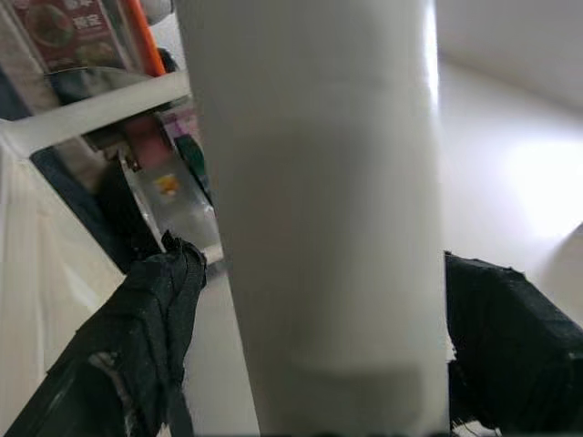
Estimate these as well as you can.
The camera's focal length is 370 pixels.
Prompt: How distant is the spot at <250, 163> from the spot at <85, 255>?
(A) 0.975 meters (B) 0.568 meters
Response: B

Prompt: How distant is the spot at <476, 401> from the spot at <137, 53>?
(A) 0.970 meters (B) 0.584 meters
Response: A

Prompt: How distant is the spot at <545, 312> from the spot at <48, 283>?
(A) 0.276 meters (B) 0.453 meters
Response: B

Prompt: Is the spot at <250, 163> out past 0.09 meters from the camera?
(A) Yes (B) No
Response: B

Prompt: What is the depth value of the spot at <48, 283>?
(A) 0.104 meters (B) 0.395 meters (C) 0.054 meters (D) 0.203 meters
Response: B

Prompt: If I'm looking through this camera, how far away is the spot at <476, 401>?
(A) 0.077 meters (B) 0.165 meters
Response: A

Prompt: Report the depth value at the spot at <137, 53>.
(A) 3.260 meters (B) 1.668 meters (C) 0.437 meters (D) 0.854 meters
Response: D

